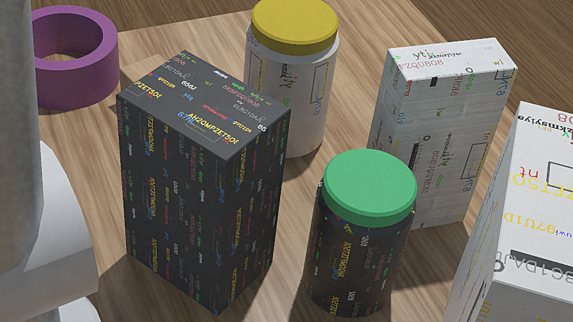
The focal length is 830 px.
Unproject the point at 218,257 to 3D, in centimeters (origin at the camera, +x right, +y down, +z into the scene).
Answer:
(-4.8, 6.8, 58.4)

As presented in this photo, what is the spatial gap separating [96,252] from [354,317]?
211mm

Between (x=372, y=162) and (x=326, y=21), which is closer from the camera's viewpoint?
(x=372, y=162)

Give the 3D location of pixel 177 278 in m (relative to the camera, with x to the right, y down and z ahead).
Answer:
(-0.084, 0.090, 0.638)

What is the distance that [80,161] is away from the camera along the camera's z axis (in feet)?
2.415

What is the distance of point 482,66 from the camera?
0.604 m

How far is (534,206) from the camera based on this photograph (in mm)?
459

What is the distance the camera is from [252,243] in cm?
61.9

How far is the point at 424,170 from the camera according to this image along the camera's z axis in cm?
65.9

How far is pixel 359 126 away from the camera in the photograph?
802mm

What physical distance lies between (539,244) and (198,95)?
24.3 cm

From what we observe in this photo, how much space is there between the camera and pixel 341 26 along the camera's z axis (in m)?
0.919

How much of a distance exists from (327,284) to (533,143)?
0.196 m

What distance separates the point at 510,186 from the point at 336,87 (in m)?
0.391

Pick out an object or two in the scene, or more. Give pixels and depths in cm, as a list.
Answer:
- jar (294,64): 67.9 cm
- box (201,177): 54.2 cm

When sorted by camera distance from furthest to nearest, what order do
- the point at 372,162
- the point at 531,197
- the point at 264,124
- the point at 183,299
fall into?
the point at 183,299 > the point at 372,162 > the point at 264,124 > the point at 531,197

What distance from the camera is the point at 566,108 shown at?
1.824 m

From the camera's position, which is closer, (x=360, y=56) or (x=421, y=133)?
(x=421, y=133)
